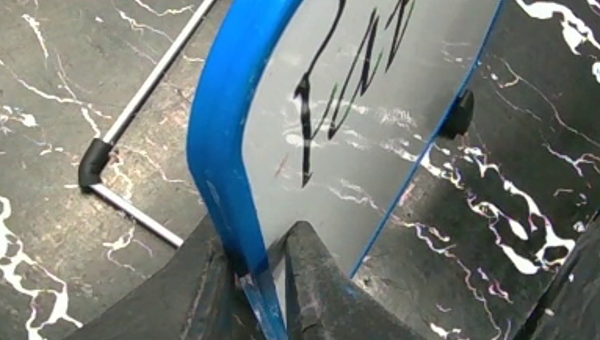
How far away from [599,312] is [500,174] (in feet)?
0.335

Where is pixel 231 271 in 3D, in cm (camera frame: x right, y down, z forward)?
(-1.3, 1.8, 12.3)

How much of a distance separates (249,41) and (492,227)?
36.2cm

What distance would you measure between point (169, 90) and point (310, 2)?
0.990ft

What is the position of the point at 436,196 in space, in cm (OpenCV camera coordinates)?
(8.0, 1.5, 40.5)

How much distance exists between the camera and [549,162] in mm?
431

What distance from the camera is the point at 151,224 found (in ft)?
1.166

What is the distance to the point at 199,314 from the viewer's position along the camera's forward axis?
9.0 cm

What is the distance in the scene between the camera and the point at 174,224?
1.183 ft

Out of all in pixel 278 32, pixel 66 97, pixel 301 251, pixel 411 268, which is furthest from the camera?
pixel 411 268

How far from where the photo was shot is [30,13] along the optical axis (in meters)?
0.362

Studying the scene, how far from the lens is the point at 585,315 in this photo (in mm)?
417

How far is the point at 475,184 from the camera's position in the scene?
16.26 inches

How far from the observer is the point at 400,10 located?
0.429 ft

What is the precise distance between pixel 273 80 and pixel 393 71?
72 millimetres

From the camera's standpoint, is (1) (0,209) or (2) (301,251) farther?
(1) (0,209)

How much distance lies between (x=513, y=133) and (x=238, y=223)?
0.352m

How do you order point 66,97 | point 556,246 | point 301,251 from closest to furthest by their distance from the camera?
point 301,251 → point 66,97 → point 556,246

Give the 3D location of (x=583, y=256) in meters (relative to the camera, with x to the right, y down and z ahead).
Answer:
(0.174, 0.053, 0.425)

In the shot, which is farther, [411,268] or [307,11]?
[411,268]

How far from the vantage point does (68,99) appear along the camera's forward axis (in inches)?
14.11

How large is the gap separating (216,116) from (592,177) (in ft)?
1.340

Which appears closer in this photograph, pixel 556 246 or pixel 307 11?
pixel 307 11
